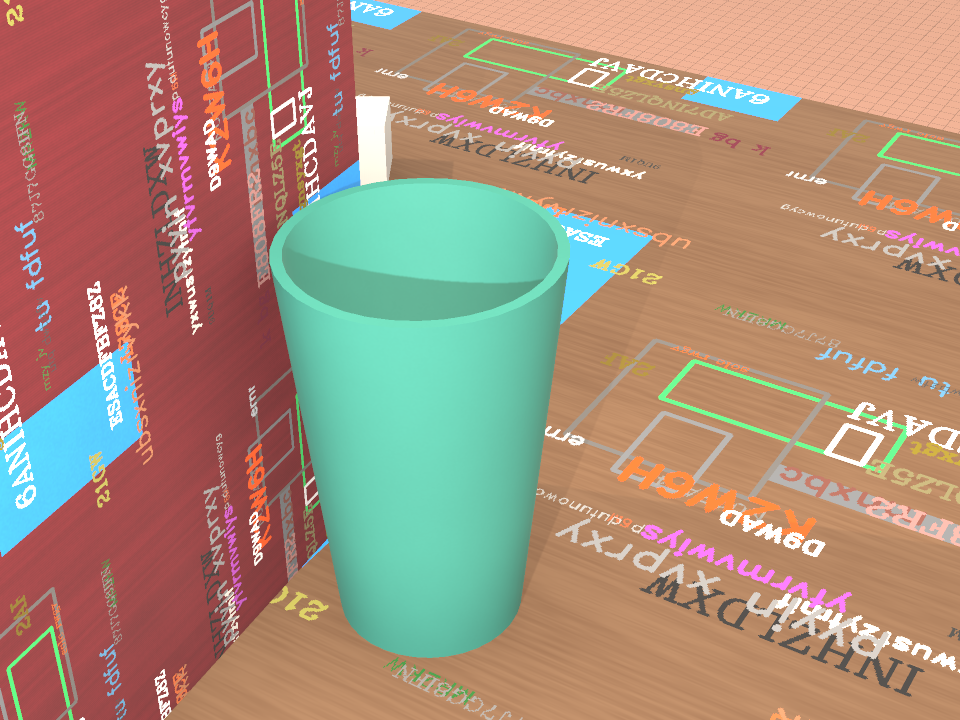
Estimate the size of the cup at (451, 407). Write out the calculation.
Real span: about 12.5 cm
Edges: (404, 179), (499, 634)
Span in pixels = sqrt((499 - 404)^2 + (634 - 179)^2) = 465 px
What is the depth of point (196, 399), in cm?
37.2
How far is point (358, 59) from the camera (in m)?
0.752
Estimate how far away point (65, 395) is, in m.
0.326
